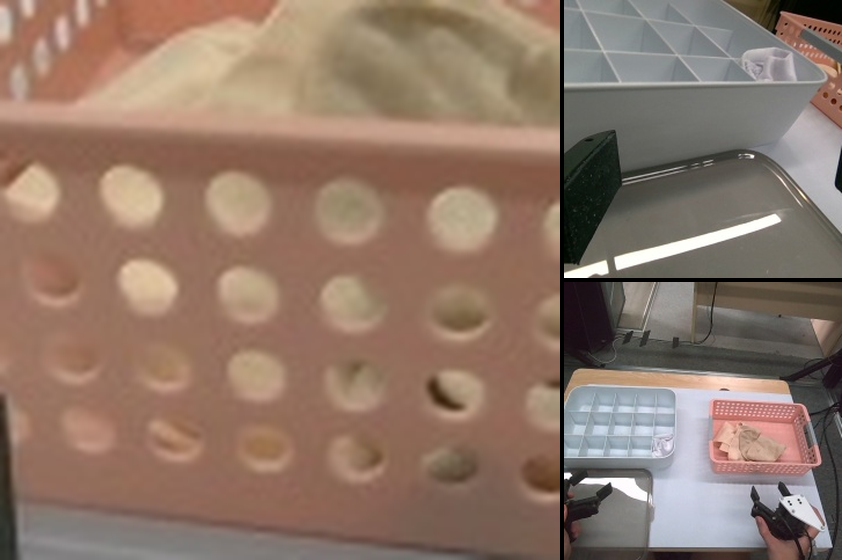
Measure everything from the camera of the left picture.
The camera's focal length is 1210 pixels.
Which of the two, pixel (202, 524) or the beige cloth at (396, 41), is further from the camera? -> The beige cloth at (396, 41).
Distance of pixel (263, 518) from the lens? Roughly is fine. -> Approximately 203 millimeters.
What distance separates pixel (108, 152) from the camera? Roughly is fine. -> Approximately 160 millimeters.
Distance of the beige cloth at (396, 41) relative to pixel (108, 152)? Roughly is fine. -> Approximately 125 millimeters.
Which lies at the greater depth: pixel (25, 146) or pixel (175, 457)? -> Pixel (175, 457).
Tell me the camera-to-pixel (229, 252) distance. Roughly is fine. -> Approximately 168 millimeters.
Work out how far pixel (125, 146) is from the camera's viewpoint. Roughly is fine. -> Approximately 159 millimeters.
